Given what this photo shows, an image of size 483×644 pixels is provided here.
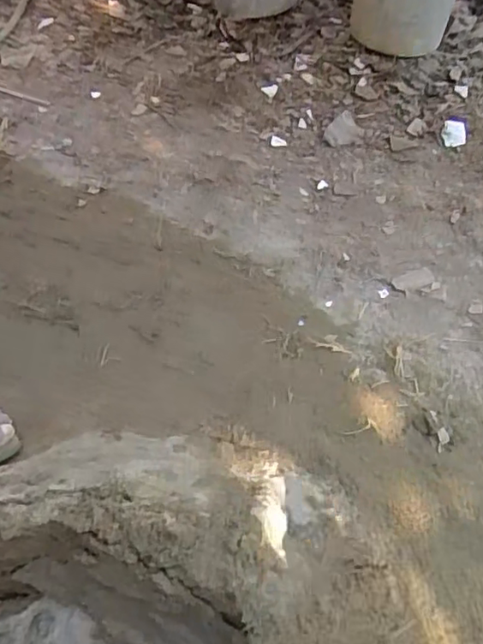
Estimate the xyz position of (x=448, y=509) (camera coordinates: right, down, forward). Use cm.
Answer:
(30.5, 27.5, 86.2)

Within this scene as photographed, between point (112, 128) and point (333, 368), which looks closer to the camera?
point (333, 368)

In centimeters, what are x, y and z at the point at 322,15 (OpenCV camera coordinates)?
(24.8, -93.9, 172.6)

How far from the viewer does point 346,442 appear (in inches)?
36.74

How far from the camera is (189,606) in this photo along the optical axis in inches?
23.83

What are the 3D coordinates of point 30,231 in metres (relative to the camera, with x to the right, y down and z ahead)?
(-0.441, -0.191, 1.242)

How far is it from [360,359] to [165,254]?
0.438 metres

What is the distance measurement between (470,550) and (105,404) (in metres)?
0.588

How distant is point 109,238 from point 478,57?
1.133 metres

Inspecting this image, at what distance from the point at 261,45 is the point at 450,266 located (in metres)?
0.932

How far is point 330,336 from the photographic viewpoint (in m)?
1.053

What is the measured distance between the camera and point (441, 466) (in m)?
0.916

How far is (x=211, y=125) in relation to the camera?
4.814 feet

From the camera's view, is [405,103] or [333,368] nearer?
[333,368]

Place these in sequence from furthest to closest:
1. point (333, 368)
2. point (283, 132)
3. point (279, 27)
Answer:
point (279, 27), point (283, 132), point (333, 368)

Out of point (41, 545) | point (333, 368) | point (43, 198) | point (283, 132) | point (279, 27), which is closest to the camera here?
point (41, 545)

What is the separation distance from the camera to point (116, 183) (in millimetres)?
1307

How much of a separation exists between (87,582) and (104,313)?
0.519 meters

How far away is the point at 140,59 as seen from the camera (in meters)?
1.676

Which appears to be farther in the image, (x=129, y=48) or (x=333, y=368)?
(x=129, y=48)

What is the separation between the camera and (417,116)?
1453 mm

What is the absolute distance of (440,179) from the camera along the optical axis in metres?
1.332

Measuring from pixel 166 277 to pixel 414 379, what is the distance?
1.633 feet
